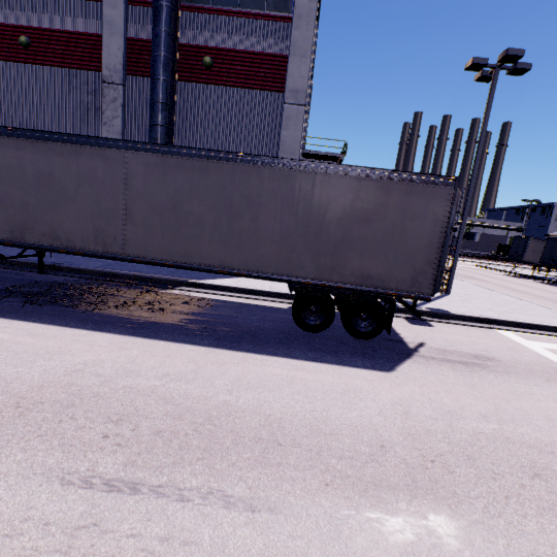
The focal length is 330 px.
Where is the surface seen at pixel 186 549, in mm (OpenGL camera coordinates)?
(-708, -2086, -2458)

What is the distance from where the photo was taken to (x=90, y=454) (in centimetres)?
334

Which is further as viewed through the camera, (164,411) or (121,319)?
(121,319)

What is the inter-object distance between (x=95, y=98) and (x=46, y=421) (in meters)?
16.0

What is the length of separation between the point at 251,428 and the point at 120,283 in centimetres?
888

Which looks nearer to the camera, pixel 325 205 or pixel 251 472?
pixel 251 472

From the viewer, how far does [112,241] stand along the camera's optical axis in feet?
27.3

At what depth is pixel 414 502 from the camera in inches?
124

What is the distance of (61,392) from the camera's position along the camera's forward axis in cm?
439

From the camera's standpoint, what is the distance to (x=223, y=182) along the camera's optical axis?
785cm

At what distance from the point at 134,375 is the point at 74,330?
2.45m

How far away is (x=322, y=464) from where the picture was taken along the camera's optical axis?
11.6 feet

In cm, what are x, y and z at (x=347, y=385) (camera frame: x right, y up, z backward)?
(117, -183, -552)

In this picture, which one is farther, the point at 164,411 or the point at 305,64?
the point at 305,64

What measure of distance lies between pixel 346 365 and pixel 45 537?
4.99 meters

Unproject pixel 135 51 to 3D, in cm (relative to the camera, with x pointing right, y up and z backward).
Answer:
(-618, 983, -1490)

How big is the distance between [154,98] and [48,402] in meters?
12.8

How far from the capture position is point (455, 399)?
5.42 metres

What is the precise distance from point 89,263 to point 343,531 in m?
12.9

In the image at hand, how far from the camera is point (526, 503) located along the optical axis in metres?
3.28

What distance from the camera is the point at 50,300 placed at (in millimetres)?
8377

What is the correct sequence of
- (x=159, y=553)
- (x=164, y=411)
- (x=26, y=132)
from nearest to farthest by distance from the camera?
(x=159, y=553) → (x=164, y=411) → (x=26, y=132)

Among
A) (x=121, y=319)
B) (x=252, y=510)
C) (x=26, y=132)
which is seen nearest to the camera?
(x=252, y=510)
